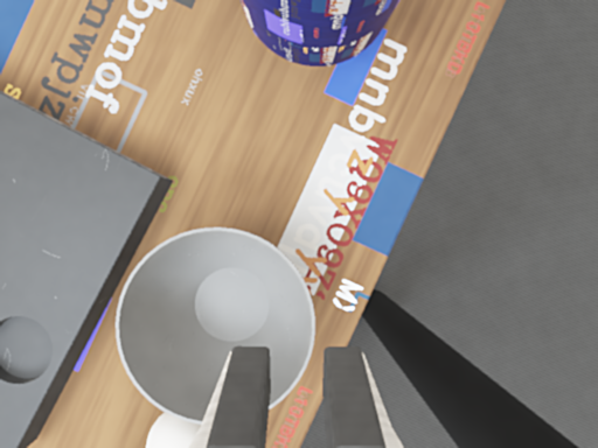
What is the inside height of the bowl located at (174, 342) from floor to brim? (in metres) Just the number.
0.048
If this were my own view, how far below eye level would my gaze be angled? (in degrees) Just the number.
89
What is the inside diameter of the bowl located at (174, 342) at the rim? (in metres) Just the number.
0.102
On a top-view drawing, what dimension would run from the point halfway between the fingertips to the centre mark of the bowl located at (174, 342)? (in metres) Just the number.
0.044
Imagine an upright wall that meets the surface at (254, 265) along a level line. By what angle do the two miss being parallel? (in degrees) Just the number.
48
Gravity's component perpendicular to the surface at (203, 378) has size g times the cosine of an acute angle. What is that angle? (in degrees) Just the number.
57
